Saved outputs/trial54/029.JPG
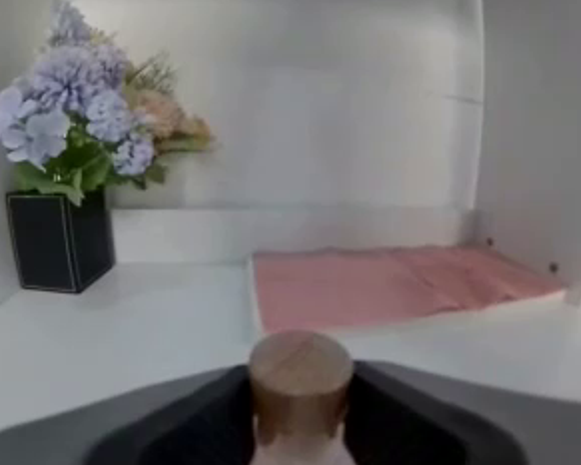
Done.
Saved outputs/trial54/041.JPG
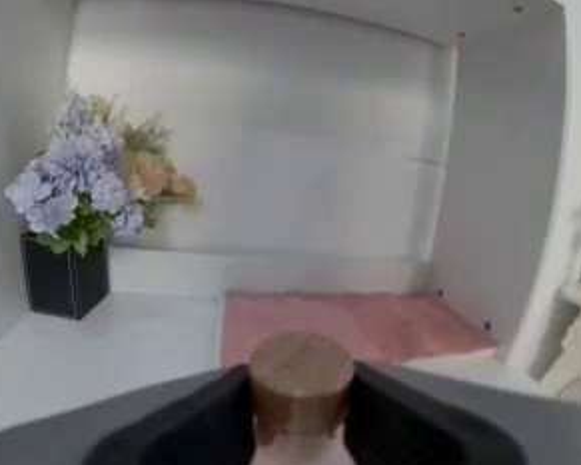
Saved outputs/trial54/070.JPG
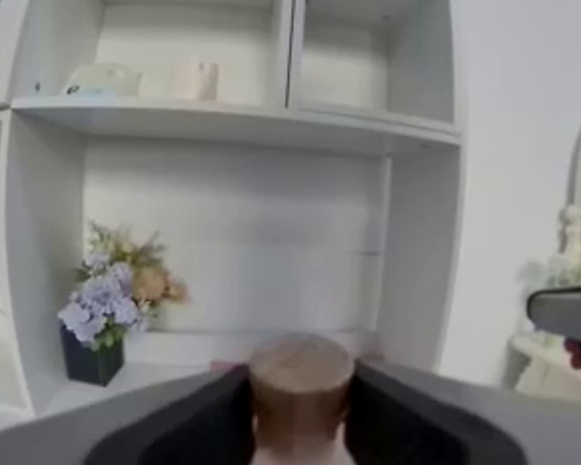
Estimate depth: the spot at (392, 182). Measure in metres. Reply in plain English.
Its depth is about 0.657 m.
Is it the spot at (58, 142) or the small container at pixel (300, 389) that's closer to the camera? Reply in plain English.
The small container at pixel (300, 389) is the nearer one.
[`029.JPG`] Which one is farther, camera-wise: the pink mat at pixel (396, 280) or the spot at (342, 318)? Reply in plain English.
My answer is the pink mat at pixel (396, 280).
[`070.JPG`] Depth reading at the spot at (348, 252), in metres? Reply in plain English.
Depth: 0.677 m.
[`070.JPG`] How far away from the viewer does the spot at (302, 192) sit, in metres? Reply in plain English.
Approximately 0.641 m.
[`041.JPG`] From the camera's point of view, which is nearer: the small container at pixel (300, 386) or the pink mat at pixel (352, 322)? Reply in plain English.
The small container is closer to the camera.
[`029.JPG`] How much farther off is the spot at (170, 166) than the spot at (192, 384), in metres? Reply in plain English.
About 0.308 m further away.
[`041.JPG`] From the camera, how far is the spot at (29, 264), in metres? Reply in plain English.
Roughly 0.327 m from the viewpoint.
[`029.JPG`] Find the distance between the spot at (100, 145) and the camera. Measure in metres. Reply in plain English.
About 0.223 m from the camera.
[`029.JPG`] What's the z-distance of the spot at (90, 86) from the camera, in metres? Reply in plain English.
I'd estimate 0.196 m.
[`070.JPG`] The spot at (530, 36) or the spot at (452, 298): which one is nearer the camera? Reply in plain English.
Pretty sure it's the spot at (452, 298).
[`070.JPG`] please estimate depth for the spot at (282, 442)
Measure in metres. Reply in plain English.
That's 0.100 m.
